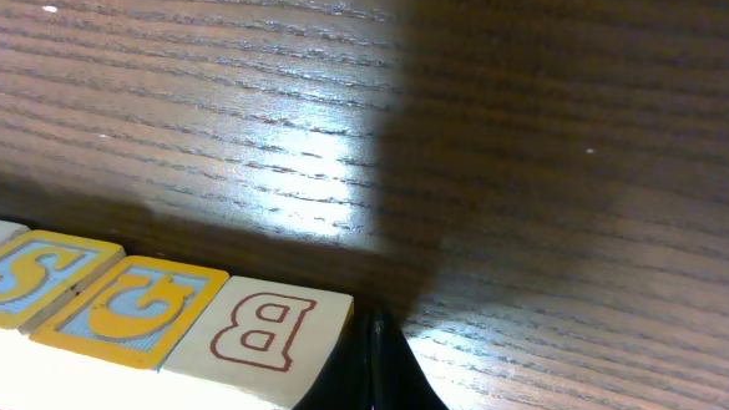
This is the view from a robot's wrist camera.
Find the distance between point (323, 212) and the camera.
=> I'd say 8.6 centimetres.
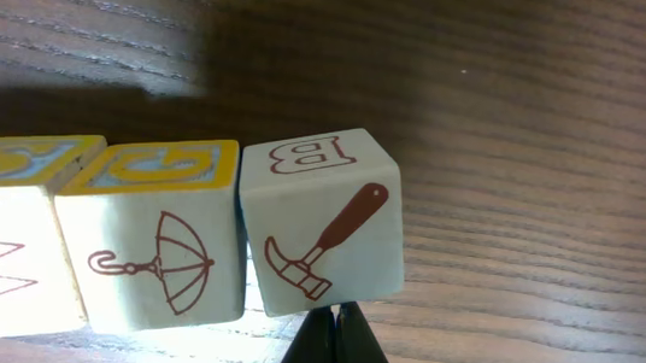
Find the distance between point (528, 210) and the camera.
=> I'd say 11.9 centimetres.
